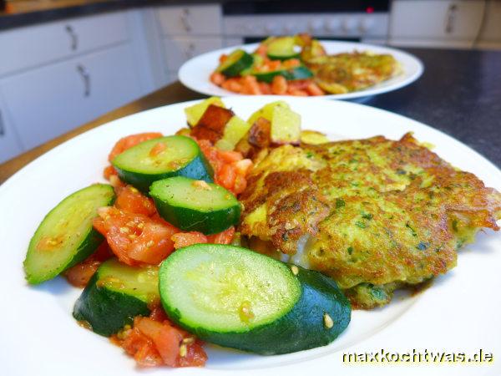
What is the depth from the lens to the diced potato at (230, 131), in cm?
27.6
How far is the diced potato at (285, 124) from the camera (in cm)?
26.6
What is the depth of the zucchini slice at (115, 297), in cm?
16.2
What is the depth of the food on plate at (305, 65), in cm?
43.7
